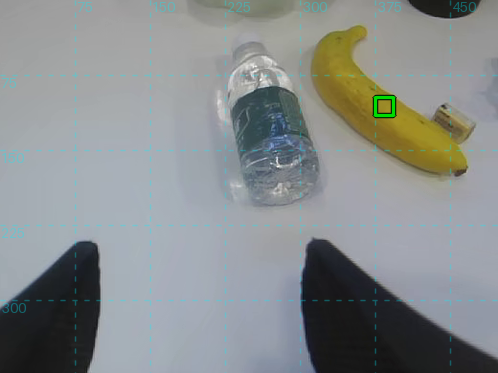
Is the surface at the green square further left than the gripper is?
no
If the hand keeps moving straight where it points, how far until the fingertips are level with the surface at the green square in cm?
28.7
